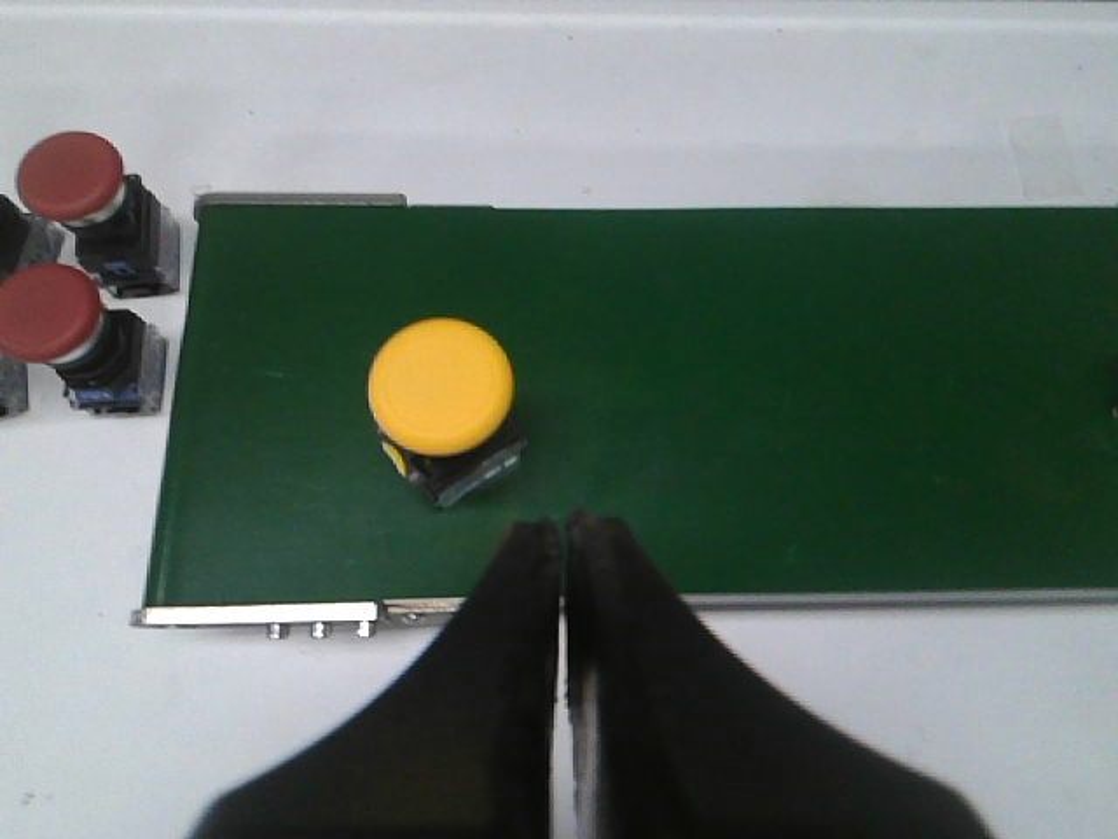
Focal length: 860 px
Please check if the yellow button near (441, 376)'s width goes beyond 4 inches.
nope
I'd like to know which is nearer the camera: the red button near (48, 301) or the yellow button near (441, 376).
the yellow button
